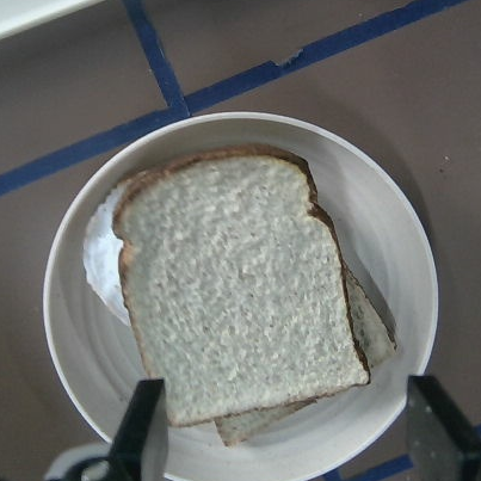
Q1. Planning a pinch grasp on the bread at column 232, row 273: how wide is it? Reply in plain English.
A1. The bread at column 232, row 273 measures 10.1 cm across.

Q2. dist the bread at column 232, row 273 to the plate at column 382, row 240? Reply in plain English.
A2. The 3D distance between the bread at column 232, row 273 and the plate at column 382, row 240 comes to 8.5 cm.

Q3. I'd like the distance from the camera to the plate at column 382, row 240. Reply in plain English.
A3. The z-distance from the camera to the plate at column 382, row 240 is 28.7 cm.

